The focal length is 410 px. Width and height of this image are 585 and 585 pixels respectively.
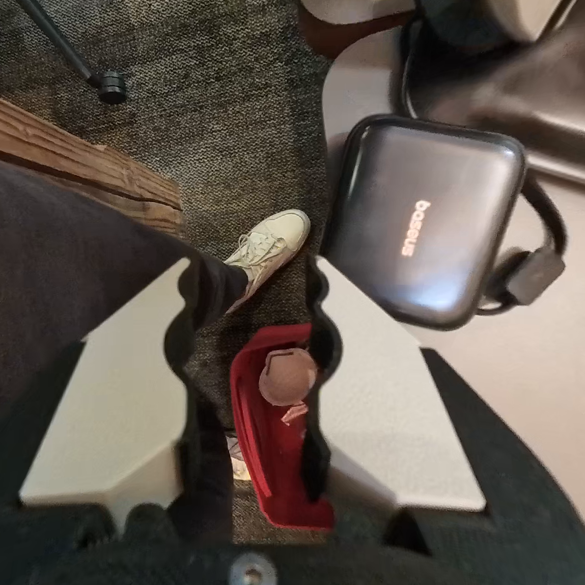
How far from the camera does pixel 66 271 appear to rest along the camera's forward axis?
0.652 ft

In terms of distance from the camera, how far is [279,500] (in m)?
0.72

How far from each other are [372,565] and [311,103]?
948 mm

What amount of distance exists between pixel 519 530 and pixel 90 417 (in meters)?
0.07

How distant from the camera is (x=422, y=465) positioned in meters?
0.07

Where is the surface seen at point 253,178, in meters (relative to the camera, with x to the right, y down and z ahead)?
(-0.095, -0.252, 0.913)

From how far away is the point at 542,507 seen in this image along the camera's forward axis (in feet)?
0.21

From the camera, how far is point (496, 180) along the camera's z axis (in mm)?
140

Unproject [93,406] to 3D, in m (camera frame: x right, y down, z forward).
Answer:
(-0.038, 0.022, 0.074)

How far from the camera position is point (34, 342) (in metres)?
0.17

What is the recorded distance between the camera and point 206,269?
448 millimetres

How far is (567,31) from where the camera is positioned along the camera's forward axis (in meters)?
0.15

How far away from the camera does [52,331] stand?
0.18 m

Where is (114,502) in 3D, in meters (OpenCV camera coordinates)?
(-0.028, 0.032, 0.060)
